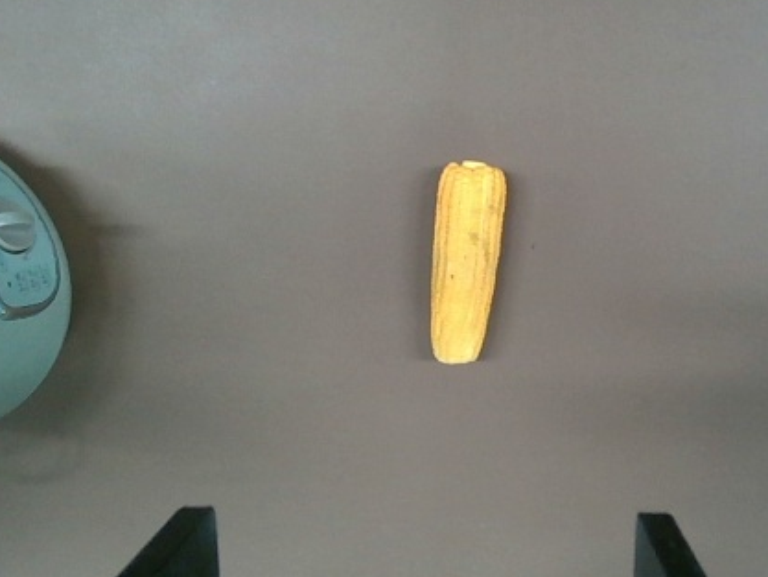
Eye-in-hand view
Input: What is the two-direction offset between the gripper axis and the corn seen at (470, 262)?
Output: Go 0.7 cm to the right and 2.3 cm up.
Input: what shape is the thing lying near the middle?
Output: long and narrow, slightly tapered
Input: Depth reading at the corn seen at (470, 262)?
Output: 53.0 cm from the camera.
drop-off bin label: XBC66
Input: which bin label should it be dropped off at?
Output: it should go to the bin labelled XBC66.
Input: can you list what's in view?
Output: there's a yellow object that looks like an ear of corn, part of a rounded teal device with a knob, and two dark gripper tips on a grey surface.
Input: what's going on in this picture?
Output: a yellow, corn-like object lies on a plain grey surface, with part of a teal device at the left edge and two dark gripper tips at the bottom.
